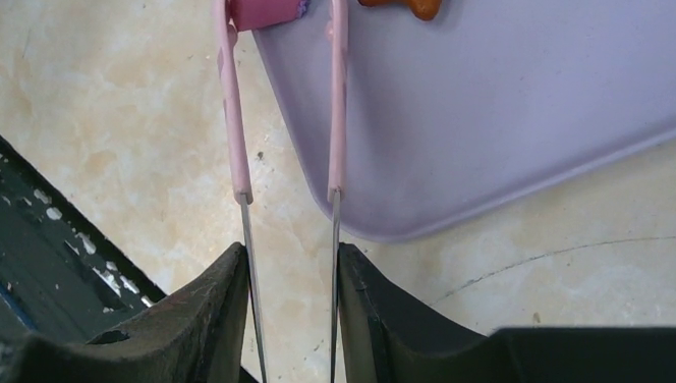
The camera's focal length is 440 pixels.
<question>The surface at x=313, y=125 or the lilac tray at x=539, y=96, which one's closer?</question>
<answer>lilac tray at x=539, y=96</answer>
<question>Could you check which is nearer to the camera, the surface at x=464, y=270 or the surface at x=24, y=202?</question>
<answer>surface at x=464, y=270</answer>
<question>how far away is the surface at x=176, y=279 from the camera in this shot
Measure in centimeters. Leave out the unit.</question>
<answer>21.7</answer>
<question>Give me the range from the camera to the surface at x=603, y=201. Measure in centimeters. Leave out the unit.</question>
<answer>16.4</answer>
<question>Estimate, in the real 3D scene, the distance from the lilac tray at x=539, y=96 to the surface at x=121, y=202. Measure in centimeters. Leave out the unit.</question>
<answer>20.8</answer>
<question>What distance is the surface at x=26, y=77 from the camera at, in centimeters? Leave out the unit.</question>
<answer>26.6</answer>
